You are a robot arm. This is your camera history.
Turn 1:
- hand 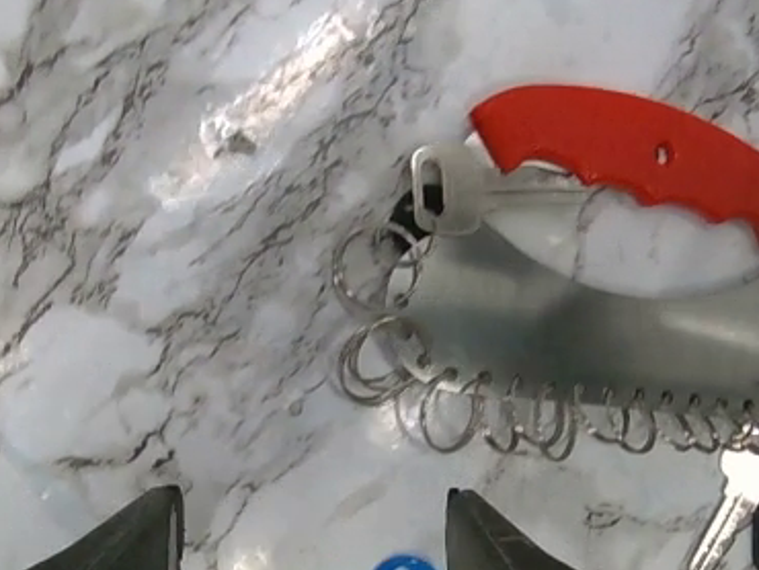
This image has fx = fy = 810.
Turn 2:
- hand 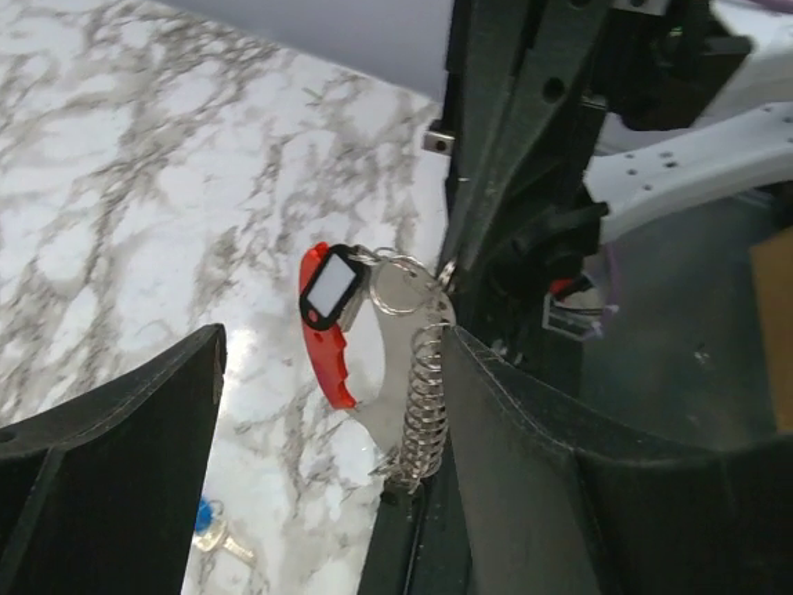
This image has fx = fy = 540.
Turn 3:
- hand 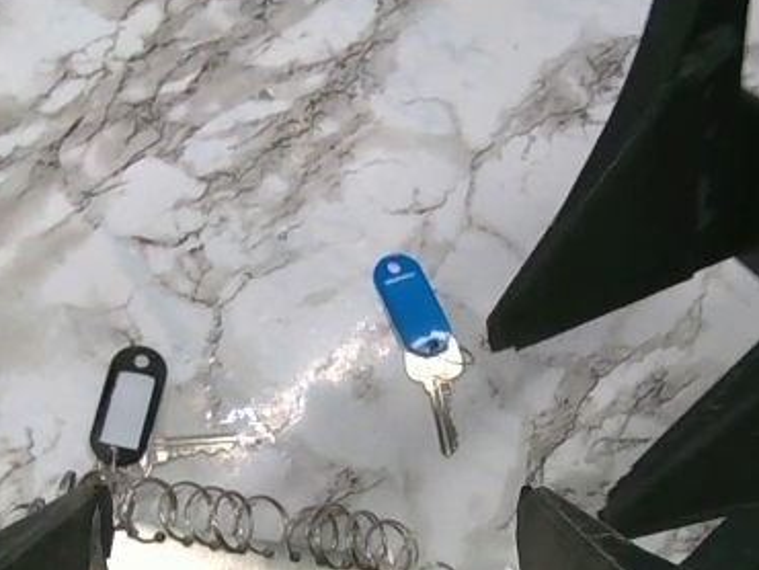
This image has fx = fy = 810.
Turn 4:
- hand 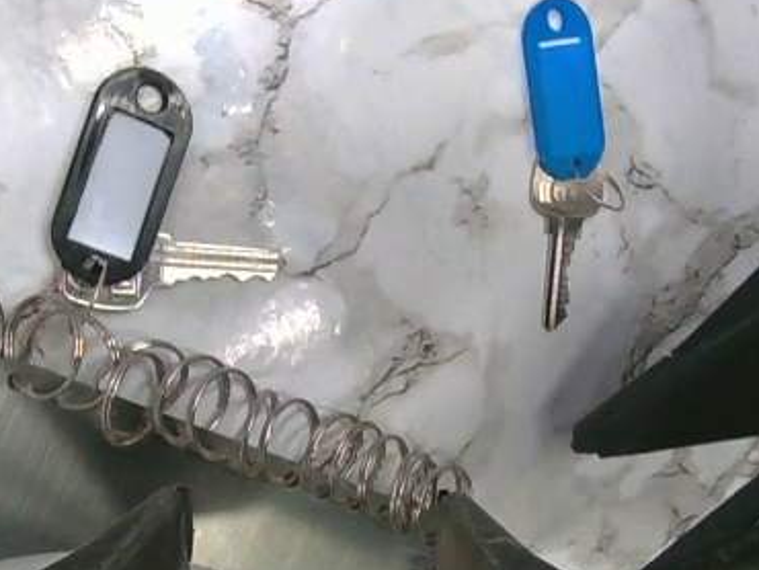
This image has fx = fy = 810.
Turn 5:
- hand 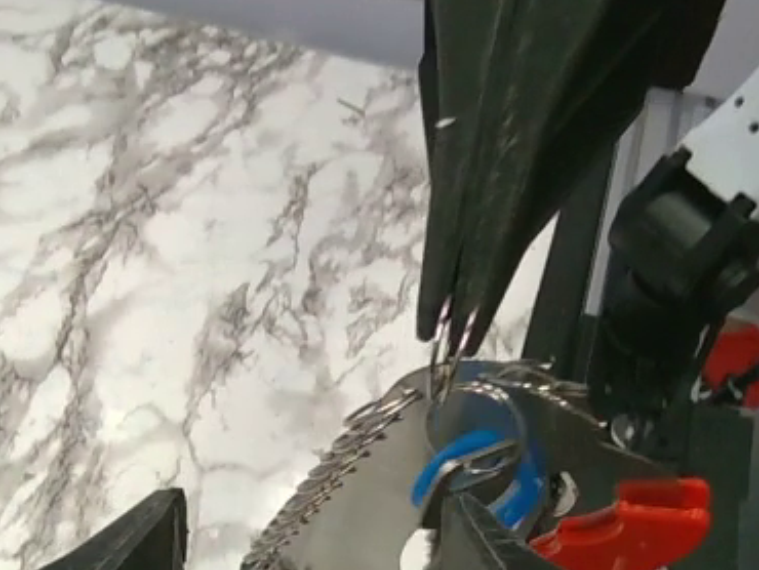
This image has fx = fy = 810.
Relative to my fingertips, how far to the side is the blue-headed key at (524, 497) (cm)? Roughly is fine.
Probably 4 cm to the right.

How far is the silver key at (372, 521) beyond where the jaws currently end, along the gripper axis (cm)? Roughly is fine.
That'd be 2 cm.

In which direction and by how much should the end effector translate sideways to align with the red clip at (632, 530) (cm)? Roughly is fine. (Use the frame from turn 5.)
Roughly 7 cm to the right.

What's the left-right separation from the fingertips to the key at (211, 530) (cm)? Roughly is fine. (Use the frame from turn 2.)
Best guess: 10 cm to the left.

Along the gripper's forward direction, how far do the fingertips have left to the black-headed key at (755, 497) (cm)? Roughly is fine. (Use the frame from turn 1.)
Approx. 6 cm.

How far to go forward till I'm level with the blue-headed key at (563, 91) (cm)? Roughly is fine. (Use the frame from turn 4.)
Roughly 13 cm.

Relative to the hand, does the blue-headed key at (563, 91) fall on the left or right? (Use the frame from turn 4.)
I'm going with right.

